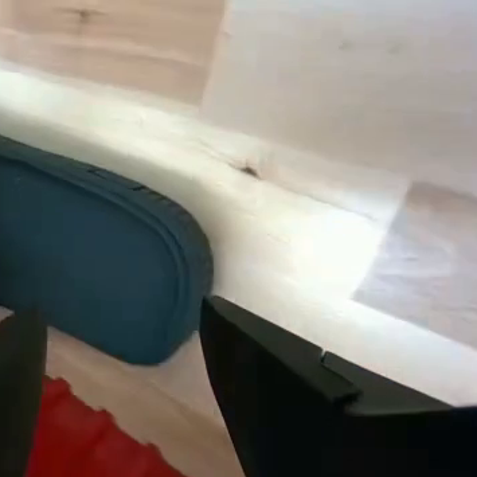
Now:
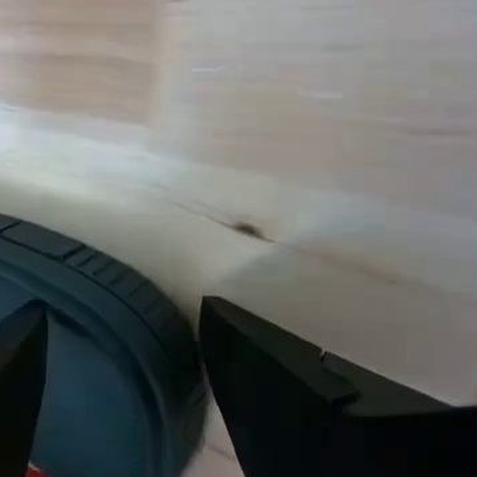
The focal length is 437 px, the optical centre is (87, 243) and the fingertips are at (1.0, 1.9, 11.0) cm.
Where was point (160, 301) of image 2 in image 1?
[192, 222]
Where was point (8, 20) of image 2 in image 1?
[117, 32]
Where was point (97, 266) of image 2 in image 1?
[157, 197]
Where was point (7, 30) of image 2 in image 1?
[115, 38]
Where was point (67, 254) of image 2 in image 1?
[138, 188]
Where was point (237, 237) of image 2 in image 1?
[242, 176]
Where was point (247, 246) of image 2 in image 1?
[249, 182]
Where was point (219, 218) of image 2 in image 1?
[234, 163]
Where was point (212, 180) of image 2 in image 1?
[233, 139]
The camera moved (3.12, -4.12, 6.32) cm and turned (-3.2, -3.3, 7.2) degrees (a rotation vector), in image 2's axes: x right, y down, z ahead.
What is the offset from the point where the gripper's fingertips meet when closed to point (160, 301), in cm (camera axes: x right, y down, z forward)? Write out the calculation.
Match in image 1: (192, 222)
Lens distortion: small
Without the rotation = (192, 222) rotated by (3.2, 3.3, -7.2) degrees = (214, 182)
Disparity in y = 182 - 301 = -119 px
Pixels from centre = 182 - 243 = -61 px
Depth = (focal length * move down - pixels from centre * move ahead) / disparity = (437 * (-4.12) - (-61) * 6.32) / (-119) = (-1800.44 - (-385.52)) / (-119) = -1414.92 / (-119) = 11.9 cm
Right of the camera = (x - centre x) * depth / focal length = (160 - 87) * 11.9 / 437 = 2.0 cm
Down from the camera = (y - centre y) * depth / focal length = (301 - 243) * 11.9 / 437 = 1.6 cm
Offset = (right, down, depth) - fingertips = (2.0, 1.6, 11.9) - (1.0, 1.9, 11.0) = (1.0, -0.3, 0.9) cm
If I closed now, would that point be between the fingertips? maybe
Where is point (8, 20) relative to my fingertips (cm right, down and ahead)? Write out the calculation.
Match in image 1: (117, 32)
Lens distortion: small
Without the rotation = (117, 32) rotated by (3.2, 3.3, -7.2) degrees = (114, -4)
Disparity in x = 114 - 8 = 106 px
Pixels from centre = 114 - 87 = 27 px
Depth = (focal length * move right - pixels from centre * move ahead) / disparity = (437 * 3.12 - 27 * 6.32) / 106 = (1363.44 - 170.64) / 106 = 1192.8 / 106 = 11.3 cm
Right of the camera = (x - centre x) * depth / focal length = (8 - 87) * 11.3 / 437 = -2.0 cm
Down from the camera = (y - centre y) * depth / focal length = (20 - 243) * 11.3 / 437 = -5.8 cm
Offset = (right, down, depth) - fingertips = (-2.0, -5.8, 11.3) - (1.0, 1.9, 11.0) = (-3.0, -7.7, 0.3) cm
If I closed now, would that point be between the fingertips? no
